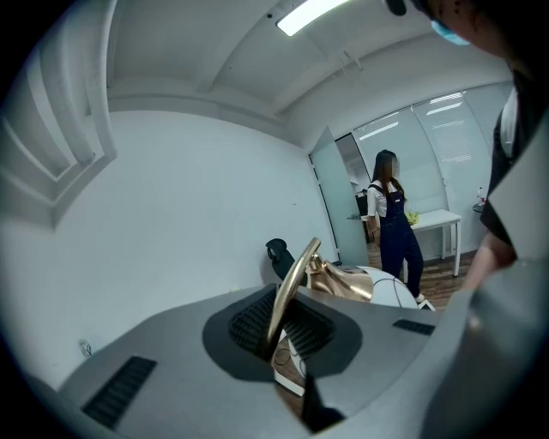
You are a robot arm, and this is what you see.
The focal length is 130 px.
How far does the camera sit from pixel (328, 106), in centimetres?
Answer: About 179.2 cm.
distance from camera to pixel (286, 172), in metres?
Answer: About 1.744 m.
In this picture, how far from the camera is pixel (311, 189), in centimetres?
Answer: About 211.9 cm.
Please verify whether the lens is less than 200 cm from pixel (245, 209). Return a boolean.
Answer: True
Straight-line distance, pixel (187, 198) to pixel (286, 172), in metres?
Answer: About 1.295 m.
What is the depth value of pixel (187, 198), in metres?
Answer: About 0.865 m.
